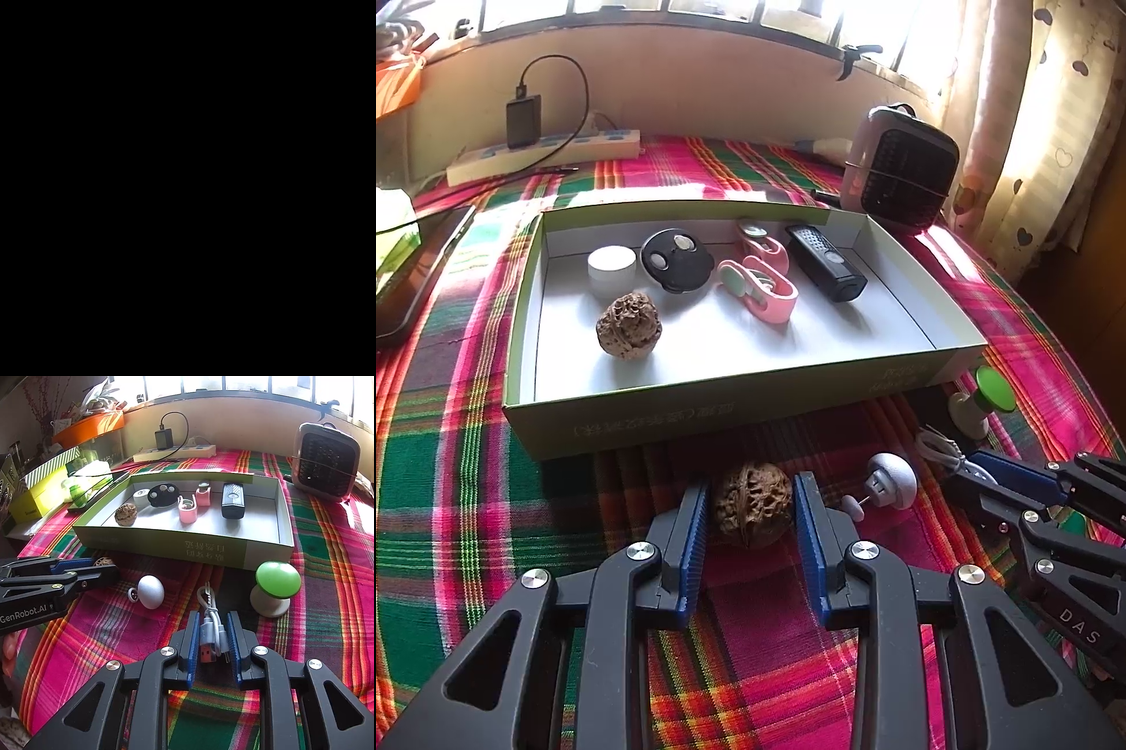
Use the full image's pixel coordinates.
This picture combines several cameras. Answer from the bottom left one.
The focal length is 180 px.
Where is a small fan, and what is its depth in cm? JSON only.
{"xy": [326, 463], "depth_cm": 20.7}
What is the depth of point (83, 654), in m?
0.109
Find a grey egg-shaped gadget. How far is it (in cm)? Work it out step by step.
Location: (151, 592)
Edge pixels: (137, 586), (164, 598)
Span in pixels = √((164 − 137)² + (598 − 586)²) = 30 px
True span ≈ 2.2 cm
Distance from the camera = focal length × true span / span in pixels = 180 × 2.2 / 30 = 13.2 cm
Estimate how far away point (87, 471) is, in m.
0.313
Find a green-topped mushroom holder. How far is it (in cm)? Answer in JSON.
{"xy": [277, 583], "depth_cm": 11.5}
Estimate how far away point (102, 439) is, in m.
0.395
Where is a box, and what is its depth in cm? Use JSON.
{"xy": [166, 542], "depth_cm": 15.3}
